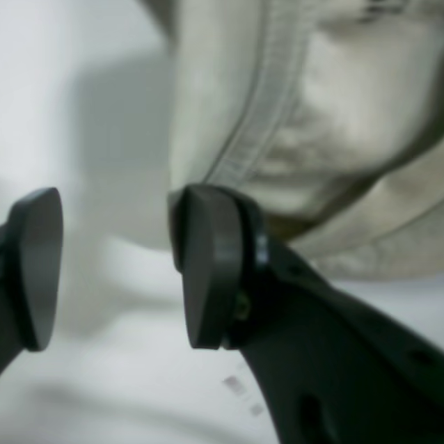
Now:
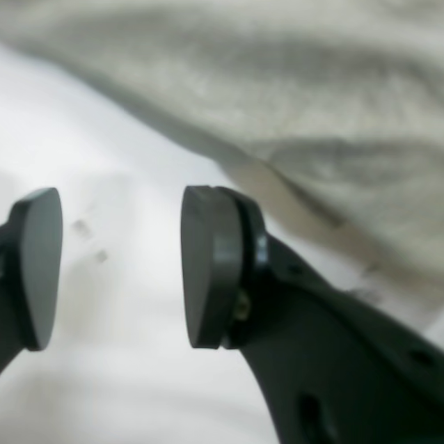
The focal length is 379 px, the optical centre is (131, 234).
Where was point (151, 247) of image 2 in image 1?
hidden
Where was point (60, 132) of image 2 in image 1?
hidden
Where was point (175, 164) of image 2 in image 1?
hidden
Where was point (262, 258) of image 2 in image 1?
on the gripper
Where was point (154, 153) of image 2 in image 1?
hidden
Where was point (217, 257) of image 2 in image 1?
on the gripper
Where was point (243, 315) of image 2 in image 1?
on the gripper
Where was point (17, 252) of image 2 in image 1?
on the gripper
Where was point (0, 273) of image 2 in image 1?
on the gripper
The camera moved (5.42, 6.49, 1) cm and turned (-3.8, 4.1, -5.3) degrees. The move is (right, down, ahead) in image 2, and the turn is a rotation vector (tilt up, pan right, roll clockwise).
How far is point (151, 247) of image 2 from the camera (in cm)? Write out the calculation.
Match in image 1: hidden, so can't triangulate
Estimated depth ≈ 18.2 cm
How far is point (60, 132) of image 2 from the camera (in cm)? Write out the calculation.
Match in image 1: hidden, so can't triangulate
Estimated depth ≈ 18.0 cm
